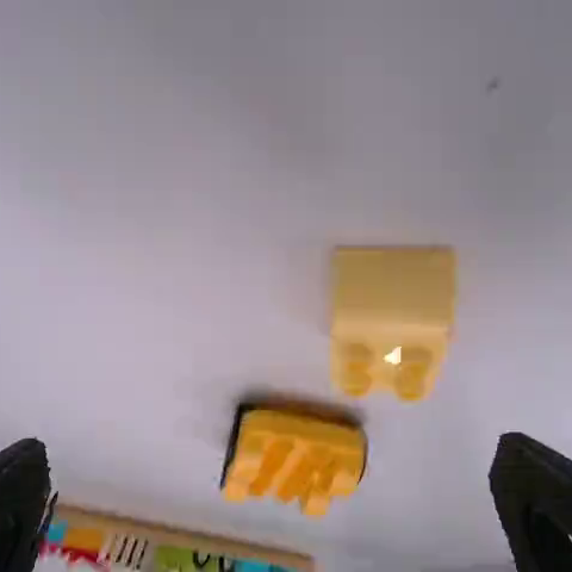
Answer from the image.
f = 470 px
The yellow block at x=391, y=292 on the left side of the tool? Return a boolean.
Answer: False
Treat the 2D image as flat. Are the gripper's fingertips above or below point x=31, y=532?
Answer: Above.
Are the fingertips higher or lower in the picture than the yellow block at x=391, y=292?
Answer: Lower.
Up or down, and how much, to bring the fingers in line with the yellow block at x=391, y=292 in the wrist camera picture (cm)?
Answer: Up by 1.8 cm.
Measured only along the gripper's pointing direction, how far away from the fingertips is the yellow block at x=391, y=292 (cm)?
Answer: 4.1 cm.
